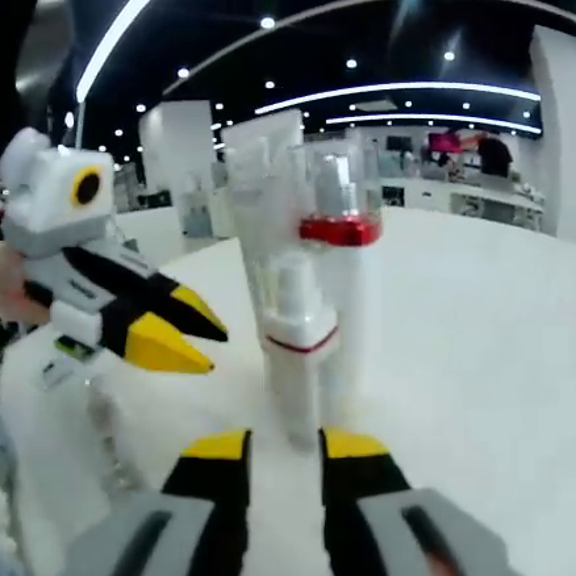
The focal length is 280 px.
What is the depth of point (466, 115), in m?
3.343
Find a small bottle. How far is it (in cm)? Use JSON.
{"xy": [300, 322], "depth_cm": 12.0}
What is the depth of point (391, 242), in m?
0.562
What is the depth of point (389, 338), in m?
0.266
